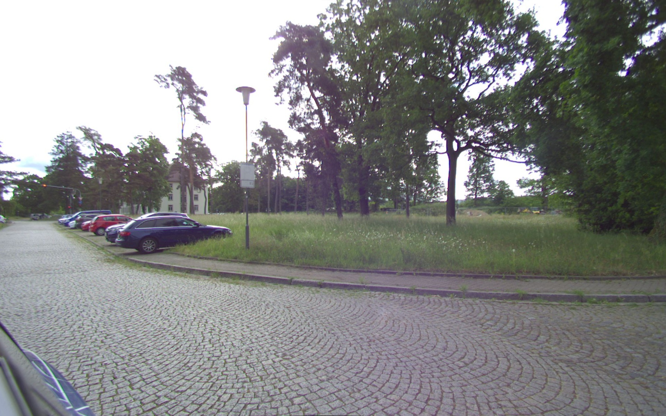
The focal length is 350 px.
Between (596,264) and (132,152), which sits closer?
(596,264)

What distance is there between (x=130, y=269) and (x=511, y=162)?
2235 centimetres

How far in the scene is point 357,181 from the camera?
122ft

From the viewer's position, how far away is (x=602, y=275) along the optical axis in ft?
25.1

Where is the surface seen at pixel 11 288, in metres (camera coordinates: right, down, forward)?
(-6.42, 1.62, 7.02)

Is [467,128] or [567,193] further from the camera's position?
[567,193]

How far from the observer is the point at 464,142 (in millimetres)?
23132

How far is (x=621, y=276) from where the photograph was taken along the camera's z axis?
7.61 metres

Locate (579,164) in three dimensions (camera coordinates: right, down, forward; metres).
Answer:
(13.04, -2.12, 17.91)

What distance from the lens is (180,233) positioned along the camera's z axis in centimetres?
1428

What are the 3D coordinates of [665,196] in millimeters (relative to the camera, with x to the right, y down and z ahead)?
(11921, -346, 12210)

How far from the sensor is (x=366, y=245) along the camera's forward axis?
10949 mm

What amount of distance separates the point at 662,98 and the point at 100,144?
288ft

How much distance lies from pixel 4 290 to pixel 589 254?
13.5m

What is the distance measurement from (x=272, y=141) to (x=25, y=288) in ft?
213

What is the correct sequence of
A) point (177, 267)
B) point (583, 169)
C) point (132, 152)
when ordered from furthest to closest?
point (132, 152)
point (583, 169)
point (177, 267)

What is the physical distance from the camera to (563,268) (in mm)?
7904

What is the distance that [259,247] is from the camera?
1094 cm

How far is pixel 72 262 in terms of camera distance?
11.5m

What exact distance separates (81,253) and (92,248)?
3.22m

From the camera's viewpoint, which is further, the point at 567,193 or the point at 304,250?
the point at 567,193

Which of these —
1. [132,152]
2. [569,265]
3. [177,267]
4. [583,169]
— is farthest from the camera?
[132,152]

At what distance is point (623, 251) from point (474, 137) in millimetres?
14076
